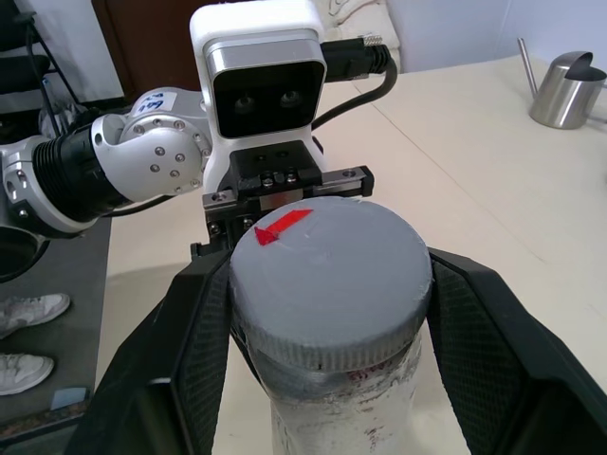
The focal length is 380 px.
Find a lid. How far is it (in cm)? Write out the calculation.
Location: (332, 296)
Endpoints: (231, 284), (430, 284)
Size in pixels = 430 - 231 = 199 px
Physical size ≈ 4.7 cm
Depth = focal length × physical size / size in pixels = 380 × 4.7 / 199 = 9.0 cm
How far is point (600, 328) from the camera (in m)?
0.28
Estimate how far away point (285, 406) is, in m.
0.10
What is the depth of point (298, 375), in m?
0.09
